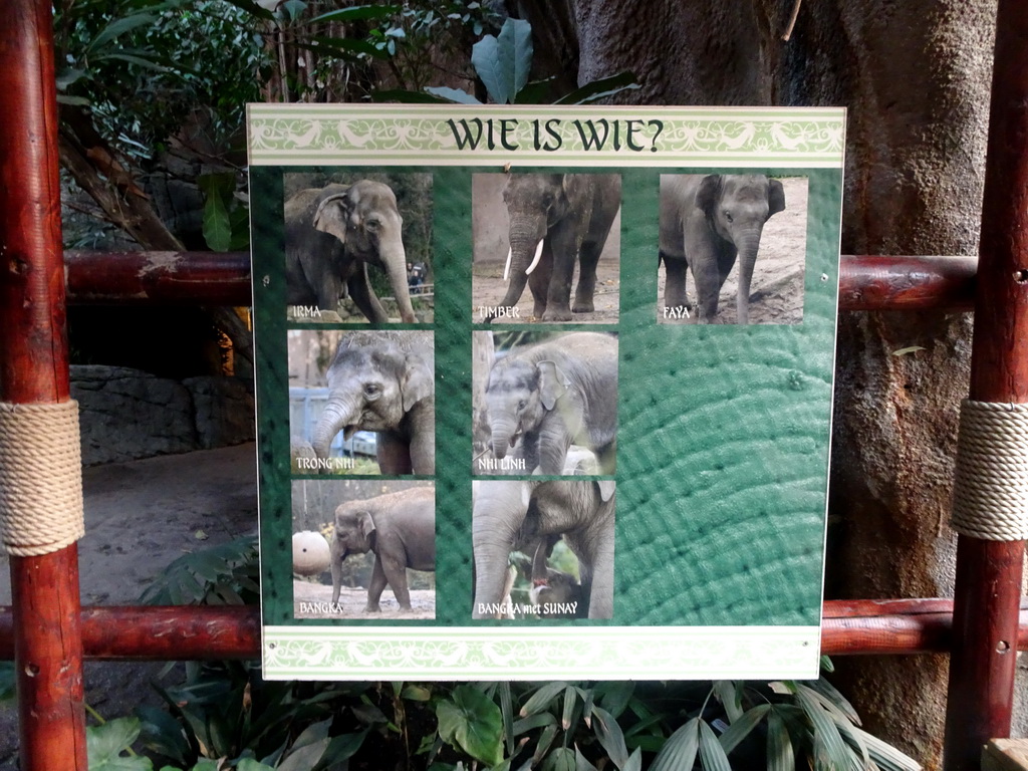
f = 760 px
> wondering how long the horizontal wooden rail @ (231,276) is
Answer in a sentence.
Physically, the horizontal wooden rail @ (231,276) is about 108.0 cm in length.
